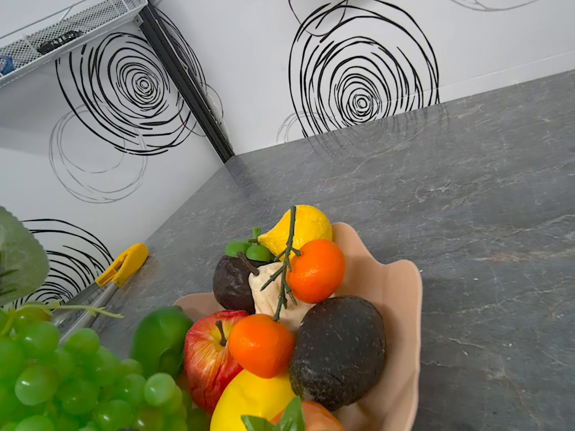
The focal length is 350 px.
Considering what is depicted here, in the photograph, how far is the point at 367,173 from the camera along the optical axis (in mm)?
502

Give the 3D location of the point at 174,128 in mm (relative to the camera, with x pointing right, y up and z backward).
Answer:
(-290, 205, -907)

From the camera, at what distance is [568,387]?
0.19 m

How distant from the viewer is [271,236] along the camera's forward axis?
0.30m

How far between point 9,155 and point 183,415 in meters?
0.67

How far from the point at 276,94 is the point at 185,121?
0.27 m

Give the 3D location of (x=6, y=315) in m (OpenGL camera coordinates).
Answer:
(-0.154, -0.052, -0.187)

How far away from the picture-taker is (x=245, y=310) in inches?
11.33

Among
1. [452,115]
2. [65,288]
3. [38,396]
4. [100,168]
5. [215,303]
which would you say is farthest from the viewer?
[100,168]

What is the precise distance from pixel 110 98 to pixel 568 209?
85.0 cm

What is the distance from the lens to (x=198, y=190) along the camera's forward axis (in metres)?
0.86

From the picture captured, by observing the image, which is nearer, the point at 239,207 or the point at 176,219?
the point at 239,207

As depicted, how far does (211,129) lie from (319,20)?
1.380 ft

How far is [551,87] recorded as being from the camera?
0.44 metres

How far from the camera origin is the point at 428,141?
0.49 m

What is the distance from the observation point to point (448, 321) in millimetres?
258

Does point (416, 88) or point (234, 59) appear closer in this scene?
point (416, 88)

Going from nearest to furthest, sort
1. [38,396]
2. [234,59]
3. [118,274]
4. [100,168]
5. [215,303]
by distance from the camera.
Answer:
[38,396], [215,303], [118,274], [100,168], [234,59]

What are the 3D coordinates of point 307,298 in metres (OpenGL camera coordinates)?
(0.013, -0.052, -0.223)

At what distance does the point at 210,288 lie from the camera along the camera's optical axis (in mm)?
471

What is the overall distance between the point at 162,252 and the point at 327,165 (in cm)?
34.5

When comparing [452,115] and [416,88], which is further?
[416,88]

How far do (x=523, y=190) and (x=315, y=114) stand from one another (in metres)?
0.51
